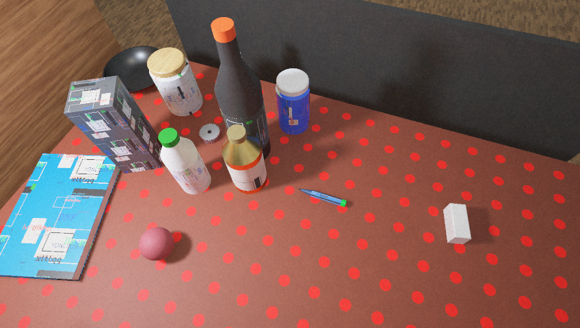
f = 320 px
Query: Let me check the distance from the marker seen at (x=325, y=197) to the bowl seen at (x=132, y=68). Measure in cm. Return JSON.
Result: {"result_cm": 58.8}
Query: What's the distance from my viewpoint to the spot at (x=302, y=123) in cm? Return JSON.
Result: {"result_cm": 66.5}
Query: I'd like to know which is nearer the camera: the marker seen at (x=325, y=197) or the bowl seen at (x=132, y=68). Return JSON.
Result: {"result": "marker"}
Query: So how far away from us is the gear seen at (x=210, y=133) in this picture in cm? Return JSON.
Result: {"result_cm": 68.9}
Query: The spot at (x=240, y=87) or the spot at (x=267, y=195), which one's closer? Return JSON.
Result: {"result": "spot at (x=240, y=87)"}
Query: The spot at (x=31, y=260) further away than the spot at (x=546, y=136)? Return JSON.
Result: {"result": false}
